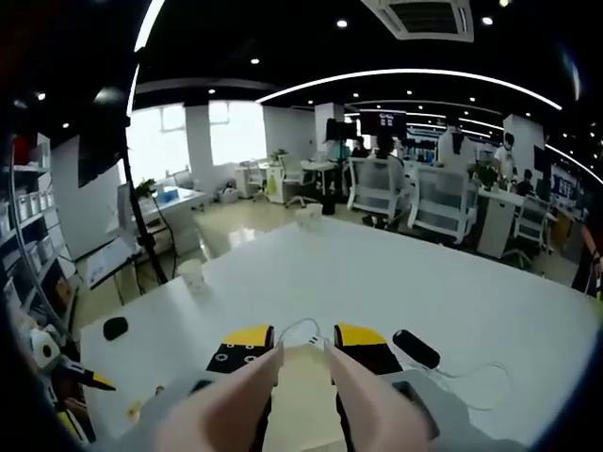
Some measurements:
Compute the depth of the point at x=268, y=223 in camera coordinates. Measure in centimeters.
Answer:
303.8 cm
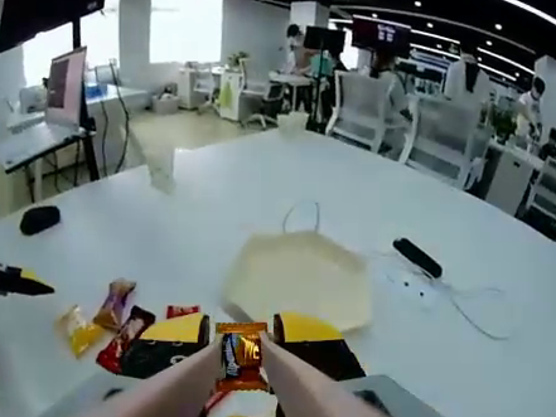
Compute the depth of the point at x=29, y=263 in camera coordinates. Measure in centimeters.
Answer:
30.3 cm
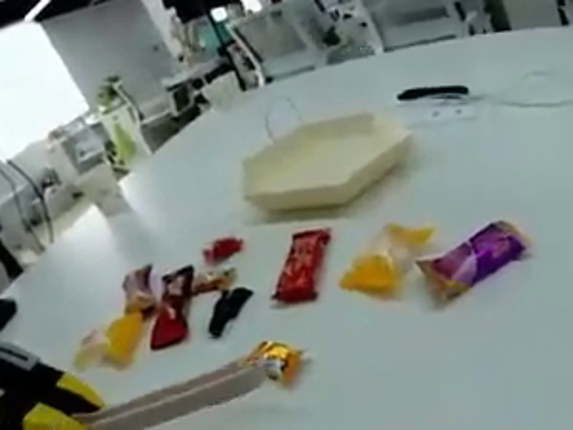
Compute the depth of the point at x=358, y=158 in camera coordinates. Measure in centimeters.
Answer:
47.5 cm
